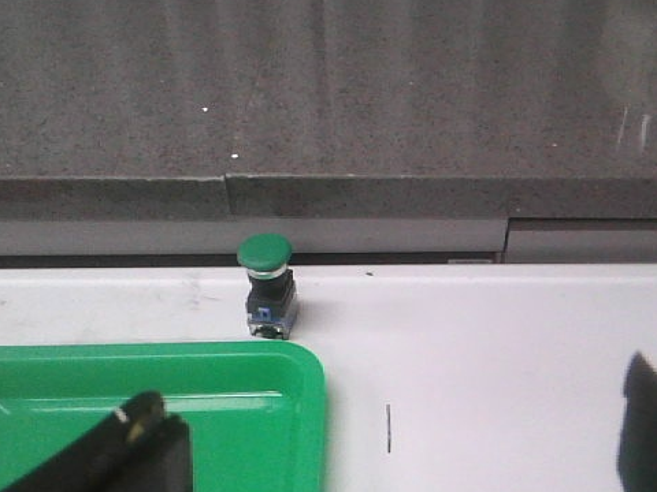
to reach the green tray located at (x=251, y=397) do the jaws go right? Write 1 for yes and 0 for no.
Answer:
0
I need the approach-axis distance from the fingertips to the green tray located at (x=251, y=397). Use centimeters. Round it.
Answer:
That'd be 30 centimeters.
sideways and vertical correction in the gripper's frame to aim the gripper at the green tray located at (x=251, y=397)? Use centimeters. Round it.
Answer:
You'd move 10 centimeters to the left and 19 centimeters down.
